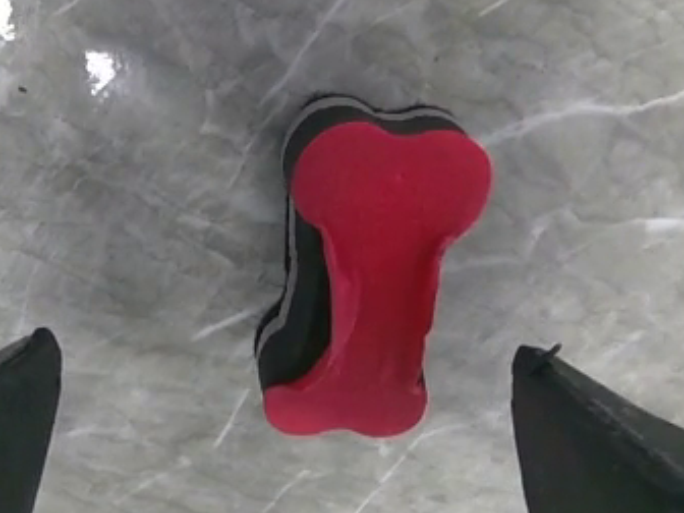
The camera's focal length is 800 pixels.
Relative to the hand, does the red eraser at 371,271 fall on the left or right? Right
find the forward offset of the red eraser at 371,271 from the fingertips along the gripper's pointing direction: Approx. 1.7 cm
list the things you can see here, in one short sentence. there's a red and black bone-shaped object, a grey marbled surface and two dark gripper fingers.
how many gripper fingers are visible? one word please two
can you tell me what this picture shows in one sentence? a red bone-shaped item with black and grey layers beneath it sits on a grey marbled surface, with dark gripper fingers on either side.
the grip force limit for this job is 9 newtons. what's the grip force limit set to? the grip force limit is 9 newtons.
